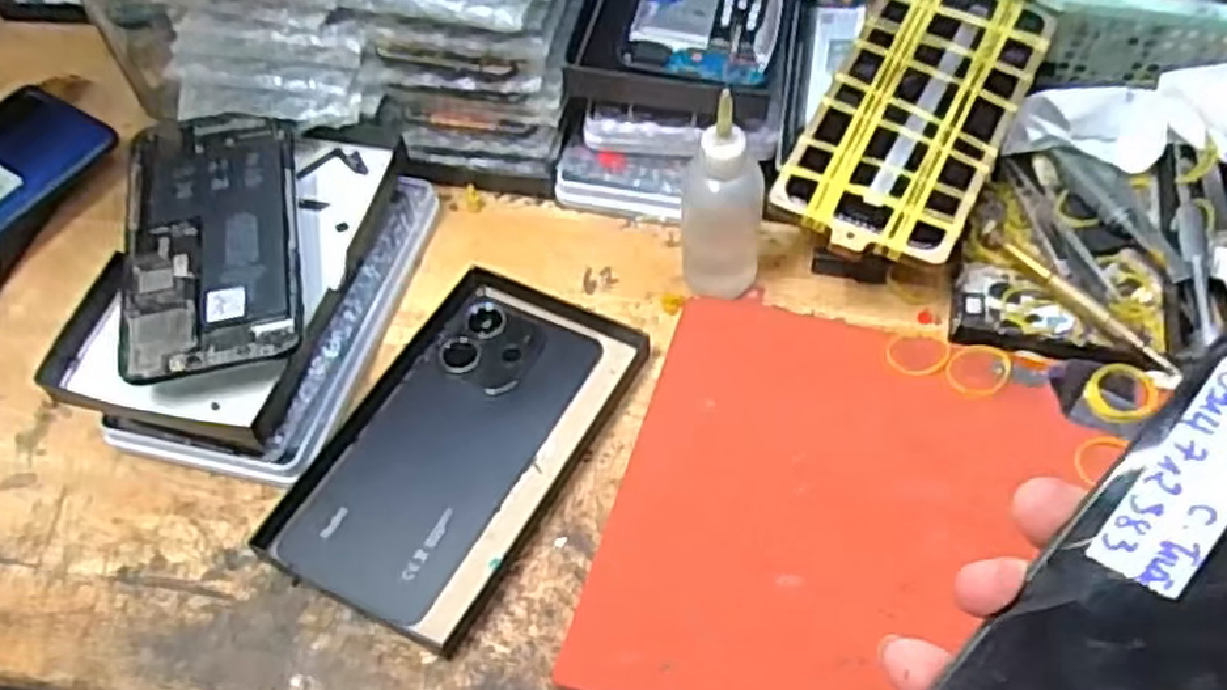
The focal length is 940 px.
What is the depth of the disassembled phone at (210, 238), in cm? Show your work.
Edge pixels: (207, 122), (207, 373)
Actual span across the view ≈ 11.4 cm
Apparent span = 373 - 122 = 251 px
Depth = focal length × actual span / apparent span = 940 × 11.4 / 251 = 42.7 cm
